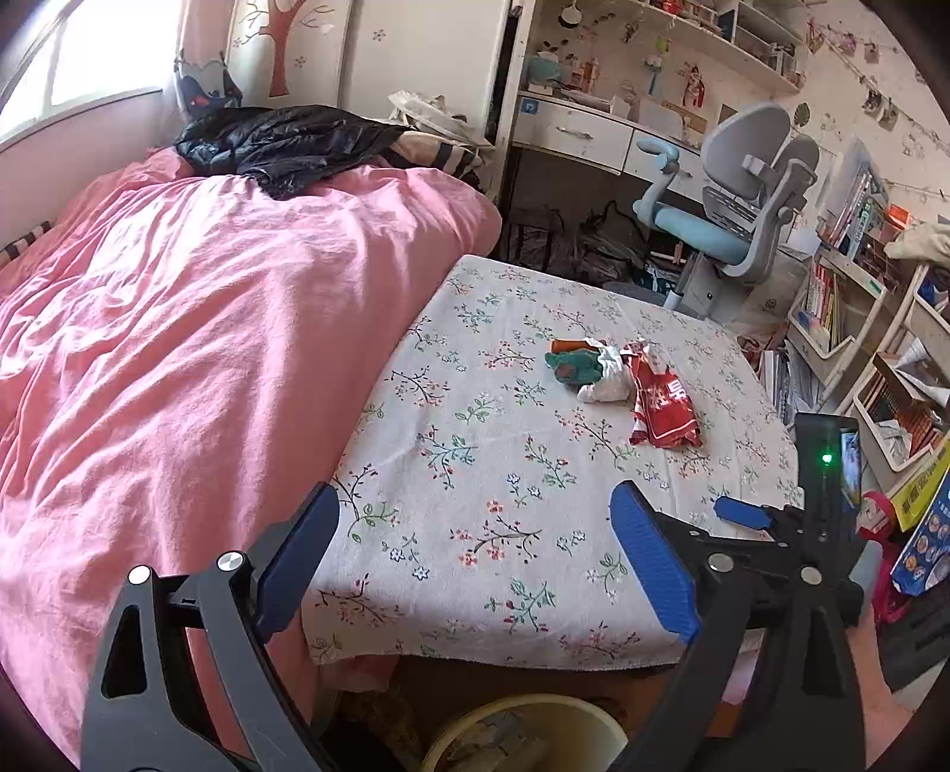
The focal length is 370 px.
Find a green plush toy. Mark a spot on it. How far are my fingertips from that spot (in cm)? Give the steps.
Where the fingertips would meet: pixel (472, 481), depth ≈ 13.1 cm
Green plush toy: pixel (575, 368), depth ≈ 33.4 cm
Forward = object depth − fingertip depth = 33.4 − 13.1 = 20.3 cm
Right of the fingertips ≈ 9.6 cm
Down from the fingertips ≈ -5.2 cm
Straight-line distance = √(forward² + right² + down²) = √(20.3² + 9.6² + (-5.2)²) = 23.0 cm
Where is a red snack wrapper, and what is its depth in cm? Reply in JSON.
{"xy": [664, 419], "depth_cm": 32.7}
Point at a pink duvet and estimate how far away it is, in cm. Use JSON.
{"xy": [196, 339], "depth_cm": 23.0}
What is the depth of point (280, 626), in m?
0.07
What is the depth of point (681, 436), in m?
0.31
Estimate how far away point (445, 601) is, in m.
0.18
